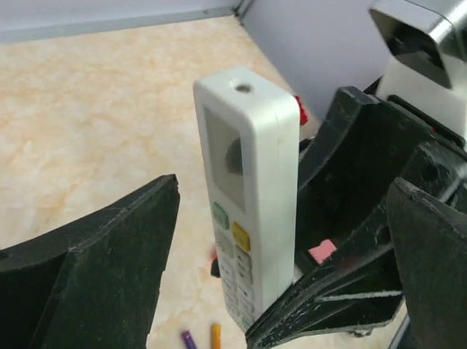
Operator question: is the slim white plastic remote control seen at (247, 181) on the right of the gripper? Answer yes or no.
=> No.
